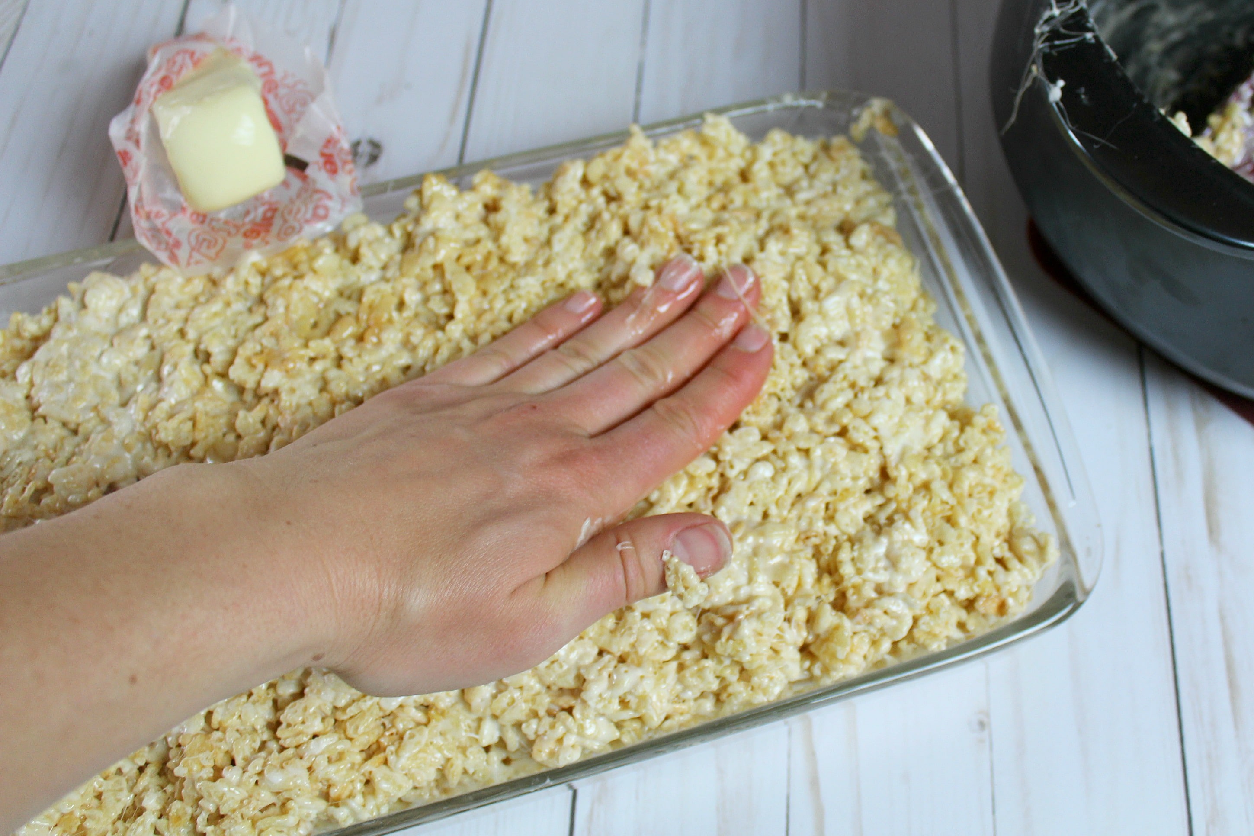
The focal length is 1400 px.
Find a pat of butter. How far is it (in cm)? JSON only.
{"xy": [219, 133], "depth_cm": 44.3}
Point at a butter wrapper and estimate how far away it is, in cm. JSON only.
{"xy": [292, 130], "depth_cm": 48.8}
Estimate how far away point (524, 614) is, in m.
0.354
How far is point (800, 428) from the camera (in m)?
0.408
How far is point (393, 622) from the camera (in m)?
0.347
